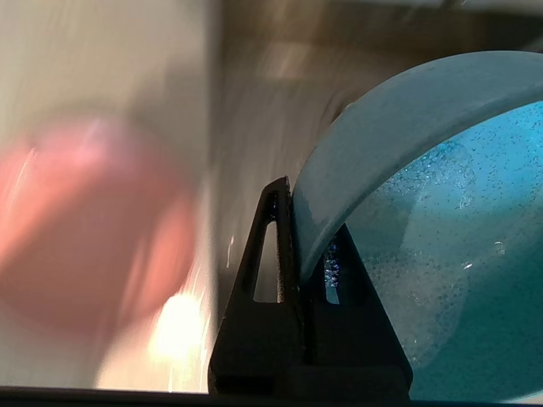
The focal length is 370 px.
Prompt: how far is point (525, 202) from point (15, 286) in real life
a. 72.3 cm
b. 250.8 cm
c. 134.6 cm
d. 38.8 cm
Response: d. 38.8 cm

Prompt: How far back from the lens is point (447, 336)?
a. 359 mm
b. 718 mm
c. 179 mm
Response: c. 179 mm

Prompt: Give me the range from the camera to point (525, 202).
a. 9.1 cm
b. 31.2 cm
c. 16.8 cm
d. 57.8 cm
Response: c. 16.8 cm

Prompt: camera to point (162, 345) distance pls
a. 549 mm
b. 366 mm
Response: b. 366 mm

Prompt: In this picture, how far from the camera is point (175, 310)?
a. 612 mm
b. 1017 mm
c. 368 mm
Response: c. 368 mm

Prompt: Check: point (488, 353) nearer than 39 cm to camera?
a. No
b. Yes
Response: b. Yes

